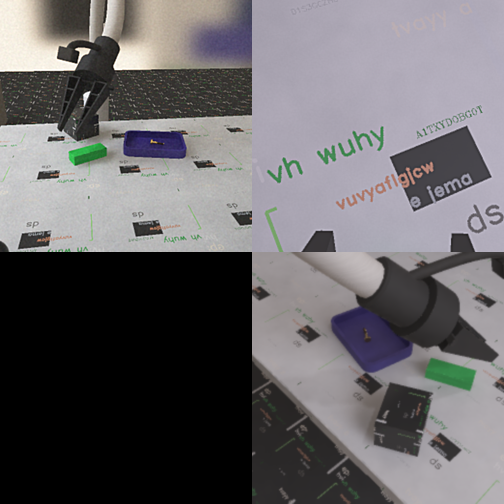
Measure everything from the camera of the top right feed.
Q1. I'd like the distance from the camera to the spot at pixel [477, 158]. Give it in m. Use a full sentence.
A1. From the lens, the spot at pixel [477, 158] is about 0.217 m away.

Q2. I'd like the distance from the camera to the spot at pixel [263, 18]. Give it in m. Use a full sentence.
A2. From the lens, the spot at pixel [263, 18] is about 0.238 m away.

Q3. I'd like the distance from the camera to the spot at pixel [367, 146]. Give it in m. Use a full sentence.
A3. From the lens, the spot at pixel [367, 146] is about 0.218 m away.

